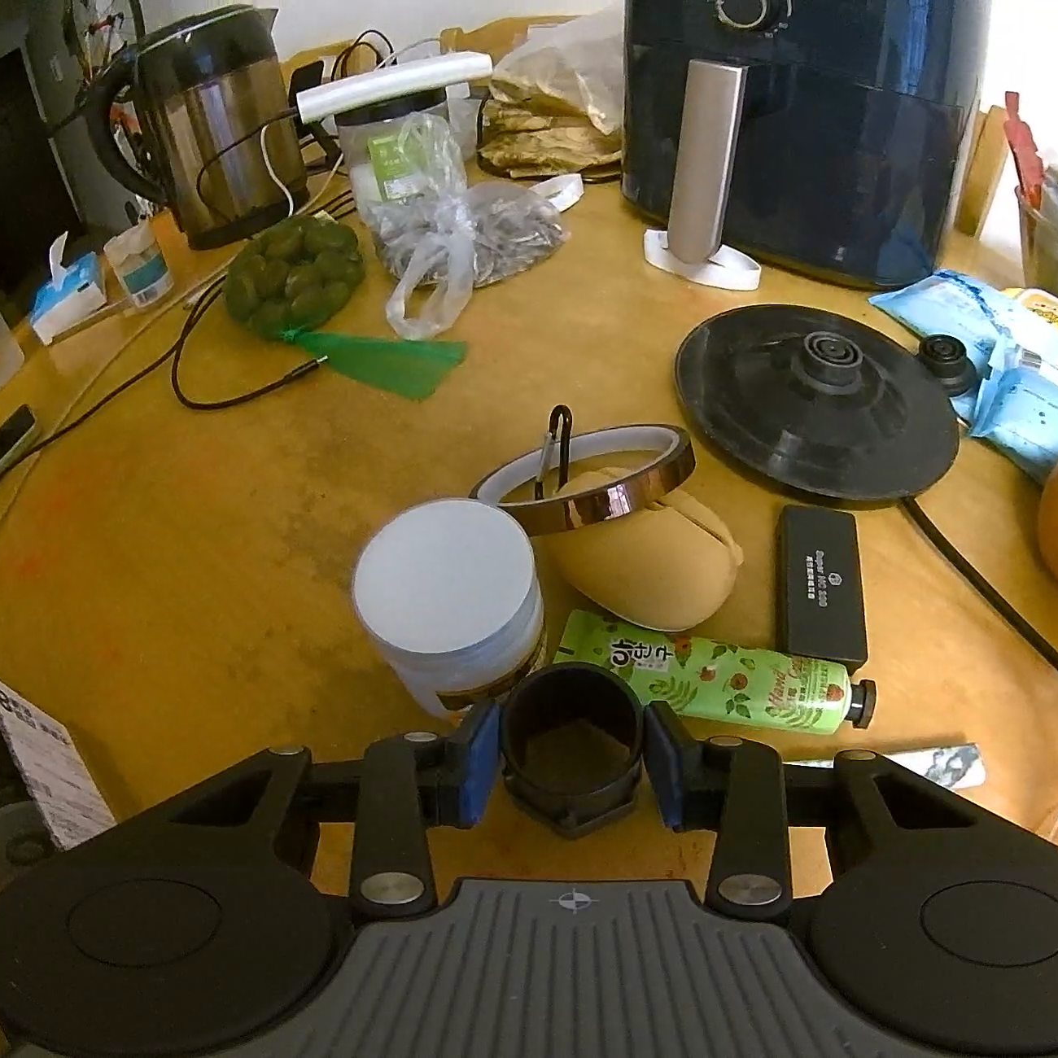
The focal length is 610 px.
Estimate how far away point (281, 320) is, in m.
0.33
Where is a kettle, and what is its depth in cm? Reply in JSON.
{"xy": [213, 123], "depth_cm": 35.2}
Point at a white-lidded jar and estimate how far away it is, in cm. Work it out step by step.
Pixel: (449, 587)
Opposite edges: (399, 513), (508, 675)
Apparent size = √((508 - 399)² + (675 - 513)²) = 195 px
Physical size ≈ 5.8 cm
Distance = focal length × physical size / apparent size = 610 × 5.8 / 195 = 18.1 cm
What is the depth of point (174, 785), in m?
0.18
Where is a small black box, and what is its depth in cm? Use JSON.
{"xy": [819, 583], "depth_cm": 21.8}
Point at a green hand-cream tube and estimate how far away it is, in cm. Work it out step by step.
Pixel: (710, 676)
Opposite edges: (695, 717), (711, 640)
Apparent size = √((711 - 695)² + (717 - 640)²) = 79 px
Physical size ≈ 2.6 cm
Distance = focal length × physical size / apparent size = 610 × 2.6 / 79 = 20.1 cm
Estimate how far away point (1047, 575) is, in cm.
23.0
